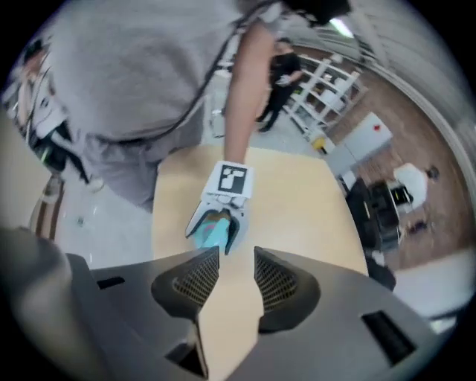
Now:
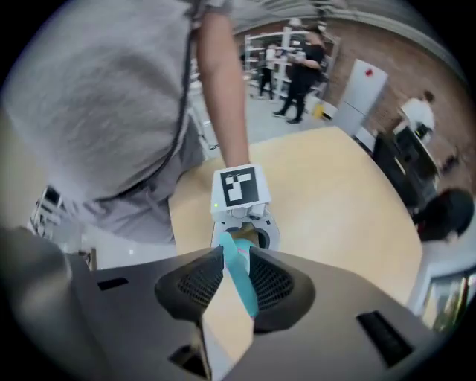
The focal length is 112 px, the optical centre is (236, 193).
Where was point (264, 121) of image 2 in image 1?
[267, 133]
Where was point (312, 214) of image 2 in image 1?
[274, 218]
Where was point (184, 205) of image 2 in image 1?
[172, 175]
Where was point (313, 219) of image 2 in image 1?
[274, 222]
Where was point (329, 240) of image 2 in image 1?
[283, 244]
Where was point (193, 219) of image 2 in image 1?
[177, 189]
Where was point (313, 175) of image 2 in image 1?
[287, 189]
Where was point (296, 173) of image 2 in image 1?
[273, 183]
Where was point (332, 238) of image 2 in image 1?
[286, 243]
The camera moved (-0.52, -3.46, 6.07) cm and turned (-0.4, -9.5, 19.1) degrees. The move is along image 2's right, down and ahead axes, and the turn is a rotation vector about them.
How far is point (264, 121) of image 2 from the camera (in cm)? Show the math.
Same point in image 1: (267, 133)
Lens distortion: too large to triangulate
Depth by eye ≈ 193.5 cm
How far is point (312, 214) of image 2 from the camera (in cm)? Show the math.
Same point in image 1: (274, 218)
Lens distortion: too large to triangulate
Depth by eye ≈ 29.4 cm
